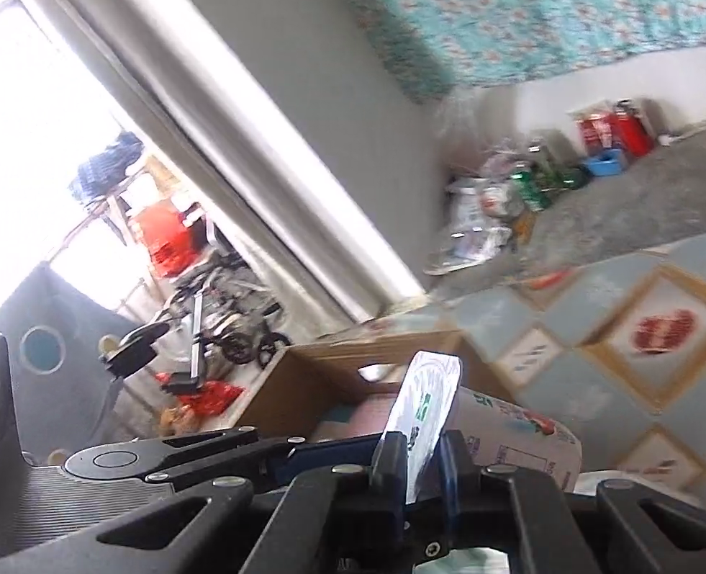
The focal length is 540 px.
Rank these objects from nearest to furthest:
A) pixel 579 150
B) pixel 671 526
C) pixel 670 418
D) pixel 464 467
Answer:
pixel 671 526 → pixel 464 467 → pixel 670 418 → pixel 579 150

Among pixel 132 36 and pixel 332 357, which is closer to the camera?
pixel 332 357

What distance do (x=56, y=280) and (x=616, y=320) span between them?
9.290ft

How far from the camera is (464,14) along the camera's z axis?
1.537 metres

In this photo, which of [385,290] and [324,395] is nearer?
[324,395]

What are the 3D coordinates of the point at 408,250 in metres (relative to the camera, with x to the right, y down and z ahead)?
(0.203, -0.134, 1.971)

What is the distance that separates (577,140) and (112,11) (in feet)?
5.723

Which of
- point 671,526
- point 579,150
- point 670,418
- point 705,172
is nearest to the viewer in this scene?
point 671,526

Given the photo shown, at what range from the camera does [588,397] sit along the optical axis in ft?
1.481

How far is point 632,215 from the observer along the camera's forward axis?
1.430 metres

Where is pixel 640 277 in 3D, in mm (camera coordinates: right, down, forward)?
(311, -15, 524)

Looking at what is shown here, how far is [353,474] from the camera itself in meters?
0.095

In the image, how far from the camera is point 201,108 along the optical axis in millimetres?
1773

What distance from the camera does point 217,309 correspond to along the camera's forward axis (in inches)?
100.54

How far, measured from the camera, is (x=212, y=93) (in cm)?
177.4

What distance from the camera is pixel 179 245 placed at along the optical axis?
8.920 ft

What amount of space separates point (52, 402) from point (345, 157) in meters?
1.922

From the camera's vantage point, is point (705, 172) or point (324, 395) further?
point (705, 172)

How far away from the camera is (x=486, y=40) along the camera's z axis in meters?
1.579

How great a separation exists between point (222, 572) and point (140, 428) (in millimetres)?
3019

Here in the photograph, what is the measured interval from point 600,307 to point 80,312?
277.0 centimetres

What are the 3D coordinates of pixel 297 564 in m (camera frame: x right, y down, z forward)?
(-0.008, 0.036, 0.063)

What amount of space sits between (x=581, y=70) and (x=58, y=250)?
9.057ft
